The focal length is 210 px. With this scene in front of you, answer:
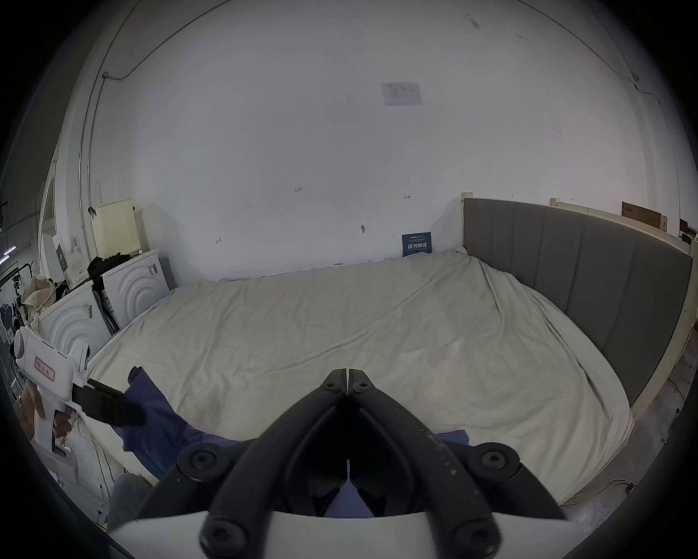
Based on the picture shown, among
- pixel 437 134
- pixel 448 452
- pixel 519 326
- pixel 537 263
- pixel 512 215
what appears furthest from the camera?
pixel 437 134

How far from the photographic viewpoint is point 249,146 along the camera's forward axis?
102.5 centimetres

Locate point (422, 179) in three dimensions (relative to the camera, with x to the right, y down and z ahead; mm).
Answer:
(415, -567, 1059)

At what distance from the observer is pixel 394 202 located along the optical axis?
1.120 m

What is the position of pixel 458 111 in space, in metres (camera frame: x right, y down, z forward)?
(0.646, -0.997, 0.874)

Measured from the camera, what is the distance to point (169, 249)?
130.2 cm

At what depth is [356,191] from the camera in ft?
3.644

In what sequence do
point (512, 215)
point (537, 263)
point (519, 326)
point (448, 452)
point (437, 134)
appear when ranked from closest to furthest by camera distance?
1. point (448, 452)
2. point (519, 326)
3. point (537, 263)
4. point (512, 215)
5. point (437, 134)

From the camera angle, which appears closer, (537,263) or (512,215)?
(537,263)

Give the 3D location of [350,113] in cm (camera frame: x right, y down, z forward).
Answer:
(0.4, -92.8, 94.0)

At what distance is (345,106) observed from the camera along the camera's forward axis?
0.925 meters

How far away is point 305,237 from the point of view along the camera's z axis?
4.000 ft

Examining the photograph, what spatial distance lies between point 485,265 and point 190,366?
1121 mm

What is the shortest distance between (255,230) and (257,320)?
74.7 centimetres

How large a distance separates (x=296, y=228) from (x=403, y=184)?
2.202 ft

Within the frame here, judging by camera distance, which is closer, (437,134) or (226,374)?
(226,374)

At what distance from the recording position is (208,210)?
118.1 centimetres

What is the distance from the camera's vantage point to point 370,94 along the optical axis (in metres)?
0.886

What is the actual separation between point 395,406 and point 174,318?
1.099 m

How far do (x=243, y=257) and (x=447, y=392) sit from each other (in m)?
1.350

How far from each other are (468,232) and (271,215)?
1.124m

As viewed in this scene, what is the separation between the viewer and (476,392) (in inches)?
12.38

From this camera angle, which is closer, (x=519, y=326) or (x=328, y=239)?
(x=519, y=326)
